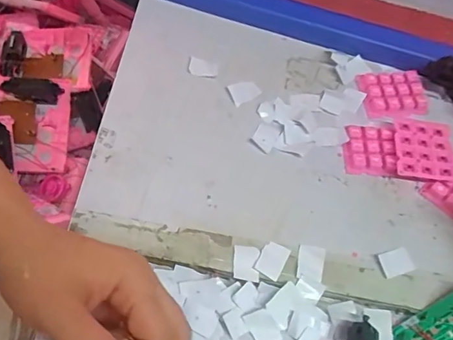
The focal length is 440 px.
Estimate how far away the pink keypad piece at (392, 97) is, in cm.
41.7
